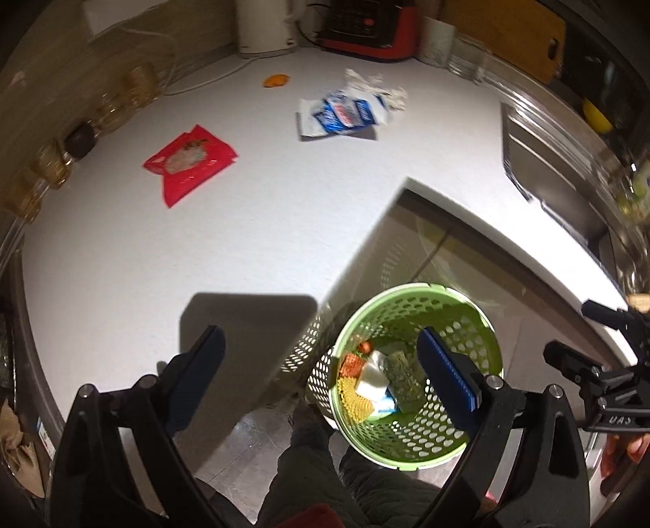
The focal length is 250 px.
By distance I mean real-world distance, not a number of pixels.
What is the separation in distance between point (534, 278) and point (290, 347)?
277 mm

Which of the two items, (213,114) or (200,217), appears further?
(213,114)

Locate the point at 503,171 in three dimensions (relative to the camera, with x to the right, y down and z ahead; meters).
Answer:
(0.244, -0.124, 0.250)

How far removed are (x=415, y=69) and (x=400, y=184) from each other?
435mm

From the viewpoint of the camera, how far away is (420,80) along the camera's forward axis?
374 mm

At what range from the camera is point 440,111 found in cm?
30.8

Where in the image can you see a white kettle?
(264, 29)

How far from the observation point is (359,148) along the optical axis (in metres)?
0.25

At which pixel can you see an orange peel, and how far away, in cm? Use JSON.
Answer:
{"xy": [276, 81], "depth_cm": 32.8}

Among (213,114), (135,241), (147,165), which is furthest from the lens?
(213,114)

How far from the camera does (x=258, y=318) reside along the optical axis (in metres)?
0.17

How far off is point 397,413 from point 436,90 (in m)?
0.66

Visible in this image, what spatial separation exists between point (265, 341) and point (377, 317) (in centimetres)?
27.4

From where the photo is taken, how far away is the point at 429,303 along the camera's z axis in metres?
0.37

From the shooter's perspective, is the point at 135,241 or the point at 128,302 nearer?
the point at 128,302

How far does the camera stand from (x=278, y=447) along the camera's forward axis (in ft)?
2.58

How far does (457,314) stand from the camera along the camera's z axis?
1.168 ft

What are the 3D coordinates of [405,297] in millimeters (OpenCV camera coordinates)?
(127, 50, 360)

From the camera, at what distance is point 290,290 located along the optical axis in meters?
0.18

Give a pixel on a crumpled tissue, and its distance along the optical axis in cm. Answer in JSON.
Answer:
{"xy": [377, 87], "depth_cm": 27.9}

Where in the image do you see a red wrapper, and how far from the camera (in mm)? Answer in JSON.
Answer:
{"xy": [190, 162], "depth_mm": 226}

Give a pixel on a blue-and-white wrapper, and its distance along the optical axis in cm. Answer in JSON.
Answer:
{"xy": [341, 113], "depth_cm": 24.1}

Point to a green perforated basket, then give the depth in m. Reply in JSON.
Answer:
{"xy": [406, 291], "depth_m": 0.345}
